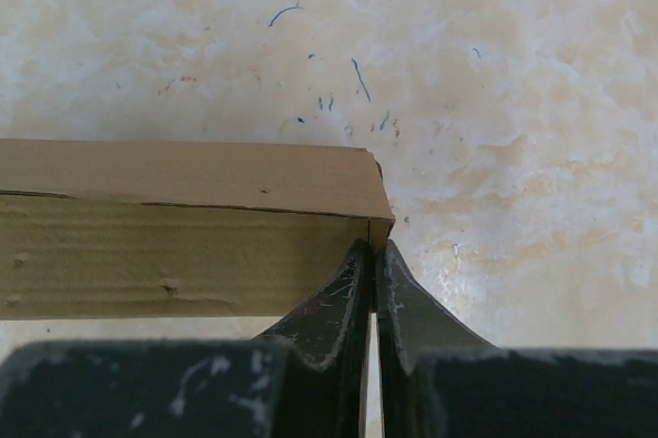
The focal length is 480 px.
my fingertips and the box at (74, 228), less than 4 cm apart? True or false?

False.

